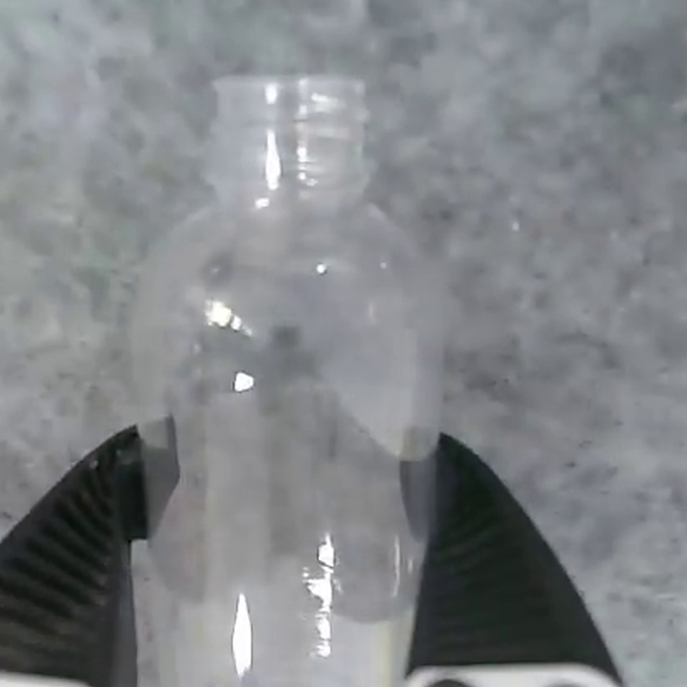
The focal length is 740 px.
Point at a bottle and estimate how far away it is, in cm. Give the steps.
Pixel: (289, 324)
Edges: (141, 400), (440, 400)
Size in the image = 440 - 141 = 299 px
Actual size ~ 4.9 cm
Depth = focal length * actual size / size in the image = 740 * 4.9 / 299 = 12.1 cm
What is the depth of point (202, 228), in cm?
11.2
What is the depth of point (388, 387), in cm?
12.0
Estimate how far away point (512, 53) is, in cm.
11.0
